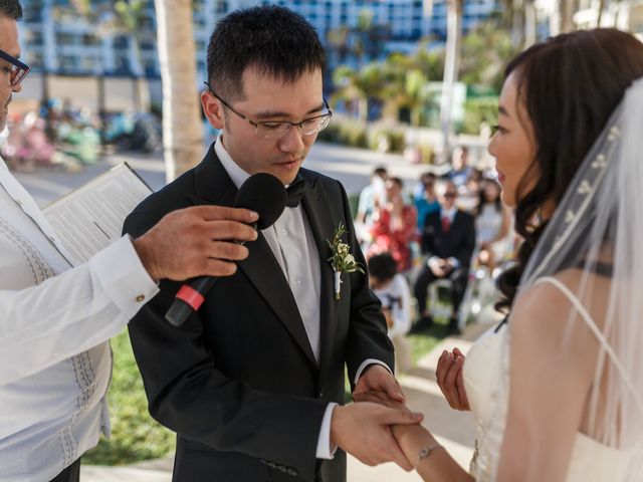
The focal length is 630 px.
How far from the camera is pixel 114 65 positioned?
7969cm

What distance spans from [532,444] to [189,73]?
427cm

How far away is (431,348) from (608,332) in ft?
18.4

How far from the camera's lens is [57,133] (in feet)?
78.6

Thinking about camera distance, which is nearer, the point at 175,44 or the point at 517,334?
the point at 517,334

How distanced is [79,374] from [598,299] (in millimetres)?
1476

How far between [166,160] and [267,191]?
12.3 feet

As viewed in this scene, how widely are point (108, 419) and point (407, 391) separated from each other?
3800 millimetres

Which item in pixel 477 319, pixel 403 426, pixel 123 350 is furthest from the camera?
pixel 477 319

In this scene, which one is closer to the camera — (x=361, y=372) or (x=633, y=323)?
(x=633, y=323)

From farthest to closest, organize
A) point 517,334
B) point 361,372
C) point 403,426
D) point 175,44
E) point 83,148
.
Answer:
point 83,148 > point 175,44 > point 361,372 > point 403,426 > point 517,334

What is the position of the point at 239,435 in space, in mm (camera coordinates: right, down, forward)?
(-232, 551, 1781)

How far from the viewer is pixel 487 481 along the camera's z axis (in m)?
1.58

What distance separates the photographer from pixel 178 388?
1774 millimetres

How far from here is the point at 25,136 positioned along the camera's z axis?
20000 millimetres

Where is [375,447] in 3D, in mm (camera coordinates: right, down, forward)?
(144, 552, 1681)

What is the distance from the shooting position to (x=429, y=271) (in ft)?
25.7

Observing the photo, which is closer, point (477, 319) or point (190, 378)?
point (190, 378)

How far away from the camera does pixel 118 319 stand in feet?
5.05

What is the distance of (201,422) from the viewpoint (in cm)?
178

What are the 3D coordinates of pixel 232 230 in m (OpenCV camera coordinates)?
(-0.20, -0.02, 1.40)

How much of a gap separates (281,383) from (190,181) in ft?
2.30

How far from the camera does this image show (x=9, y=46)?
1819 millimetres
